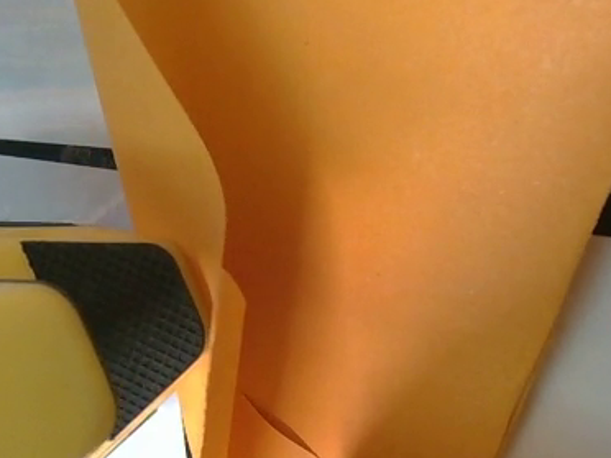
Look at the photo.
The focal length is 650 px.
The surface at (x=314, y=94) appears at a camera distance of 7.6 cm.
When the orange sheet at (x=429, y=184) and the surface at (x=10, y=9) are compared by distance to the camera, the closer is the orange sheet at (x=429, y=184).
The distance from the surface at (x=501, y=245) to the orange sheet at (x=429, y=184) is 1.0 cm.
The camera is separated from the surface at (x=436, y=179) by 6.7 cm.
